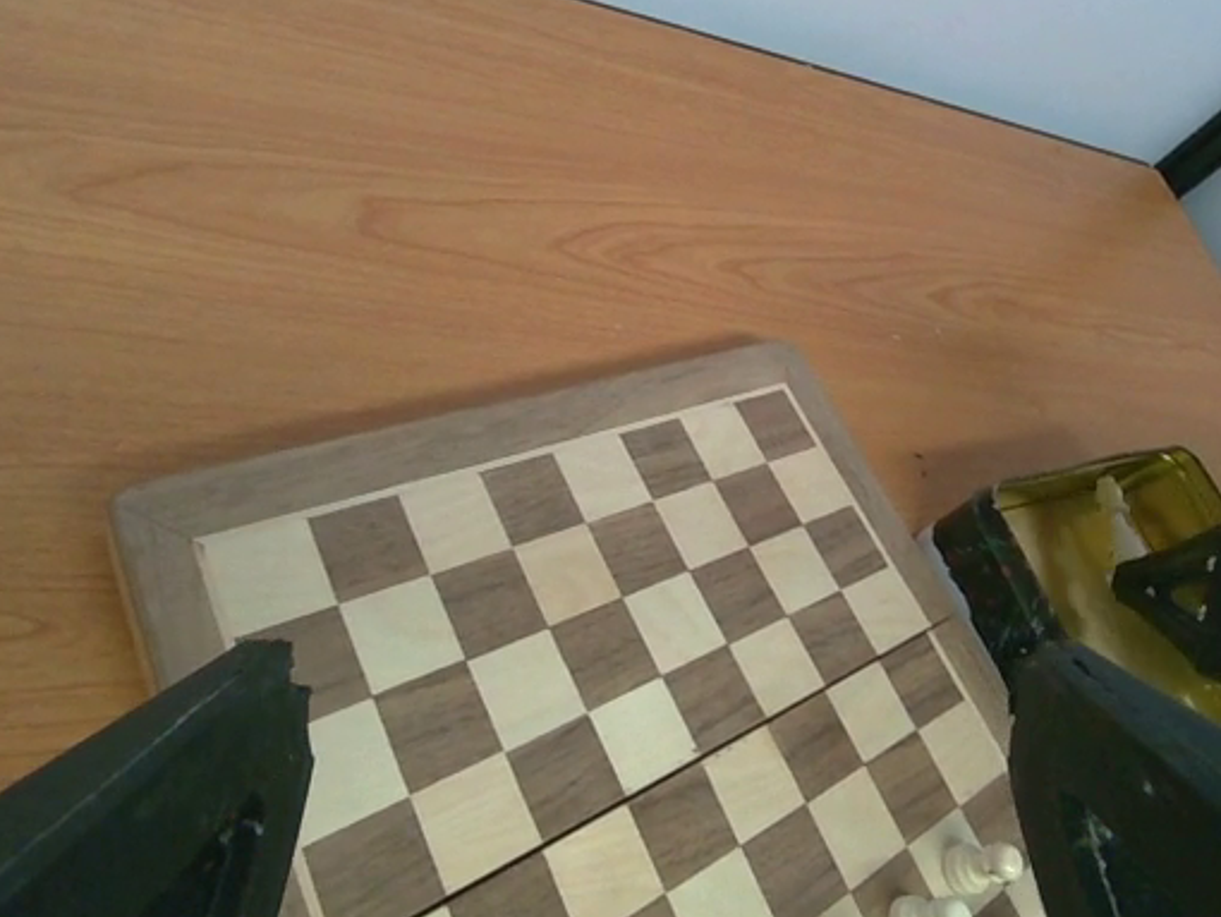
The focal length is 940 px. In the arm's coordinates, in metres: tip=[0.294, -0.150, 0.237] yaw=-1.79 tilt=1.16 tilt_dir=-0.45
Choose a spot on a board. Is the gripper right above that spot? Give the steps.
Board: pixel (539, 597)
Spot straight below the gripper: below the image
Gap right in the image ~ 0.054 m
Gap up in the image ~ 0.101 m
Image right, in the arm's axes = (cos(yaw), sin(yaw)) = (cos(-1.79), sin(-1.79)) = (-0.217, -0.976)
Image up, in the arm's axes = (-sin(yaw), cos(yaw)) = (0.976, -0.217)
Move = gap right * image right + gap up * image up = 0.054 * (-0.217, -0.976) + 0.101 * (0.976, -0.217) = (0.087, -0.075) m
New position = tip + move = (0.294, -0.150) + (0.087, -0.075) = (0.381, -0.225) m
Length of the move = sqrt(0.087**2 + (-0.075)**2) = 0.115 m
Lined up (within 0.02 m)? 0.115 >= 0.02, so no
